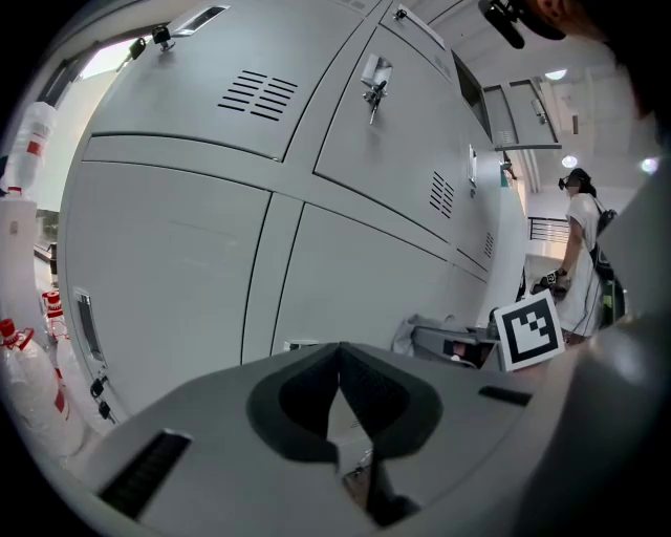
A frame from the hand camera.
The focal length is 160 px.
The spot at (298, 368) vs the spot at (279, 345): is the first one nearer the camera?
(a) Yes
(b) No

a

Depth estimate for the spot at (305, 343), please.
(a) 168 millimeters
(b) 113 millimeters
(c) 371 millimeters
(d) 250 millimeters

a

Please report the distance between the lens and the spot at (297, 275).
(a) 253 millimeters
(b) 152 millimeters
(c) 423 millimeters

b

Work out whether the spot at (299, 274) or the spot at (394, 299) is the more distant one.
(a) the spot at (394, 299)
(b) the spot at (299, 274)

a

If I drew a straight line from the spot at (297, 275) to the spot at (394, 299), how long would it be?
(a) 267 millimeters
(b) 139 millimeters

b

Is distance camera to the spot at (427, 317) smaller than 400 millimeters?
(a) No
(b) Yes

b

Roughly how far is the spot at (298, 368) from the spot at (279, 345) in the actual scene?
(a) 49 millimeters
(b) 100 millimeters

b

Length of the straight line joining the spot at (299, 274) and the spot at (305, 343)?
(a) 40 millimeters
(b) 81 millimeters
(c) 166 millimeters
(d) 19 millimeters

b

